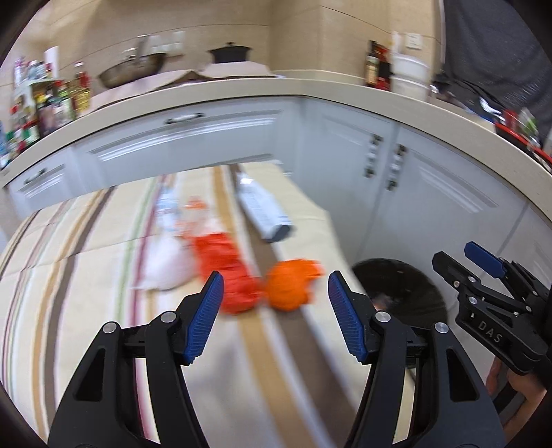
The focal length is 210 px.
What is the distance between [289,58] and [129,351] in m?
1.138

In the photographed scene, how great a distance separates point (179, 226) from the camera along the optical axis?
0.205 metres

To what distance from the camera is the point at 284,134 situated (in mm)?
727

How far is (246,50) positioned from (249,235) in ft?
2.820

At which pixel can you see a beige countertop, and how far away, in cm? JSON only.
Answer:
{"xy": [310, 91], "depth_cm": 59.4}

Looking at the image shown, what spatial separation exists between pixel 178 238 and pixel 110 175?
1.862 ft

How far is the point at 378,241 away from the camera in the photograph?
55.8 cm

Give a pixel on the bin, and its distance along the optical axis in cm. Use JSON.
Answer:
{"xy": [399, 287], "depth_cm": 45.1}

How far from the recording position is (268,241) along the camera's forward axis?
0.784 ft

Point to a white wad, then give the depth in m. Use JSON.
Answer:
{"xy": [166, 263], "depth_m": 0.177}

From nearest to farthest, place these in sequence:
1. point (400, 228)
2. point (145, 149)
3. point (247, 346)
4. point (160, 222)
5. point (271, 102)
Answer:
1. point (247, 346)
2. point (160, 222)
3. point (400, 228)
4. point (145, 149)
5. point (271, 102)

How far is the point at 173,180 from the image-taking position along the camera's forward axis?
0.375 metres

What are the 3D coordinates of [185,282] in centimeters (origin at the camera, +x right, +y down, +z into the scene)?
(-9.2, 6.0, 19.5)

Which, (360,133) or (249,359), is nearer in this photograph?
(249,359)

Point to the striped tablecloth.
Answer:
[86,309]

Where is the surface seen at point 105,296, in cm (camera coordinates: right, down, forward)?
(-18.9, 8.1, 16.8)

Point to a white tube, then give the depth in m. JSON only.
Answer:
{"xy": [263, 212], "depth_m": 0.257}

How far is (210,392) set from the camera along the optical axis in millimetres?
115

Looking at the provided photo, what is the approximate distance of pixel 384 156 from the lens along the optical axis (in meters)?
0.454

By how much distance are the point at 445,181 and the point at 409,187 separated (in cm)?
10.1

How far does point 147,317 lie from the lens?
15.9 centimetres

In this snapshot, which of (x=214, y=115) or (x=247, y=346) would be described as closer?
(x=247, y=346)
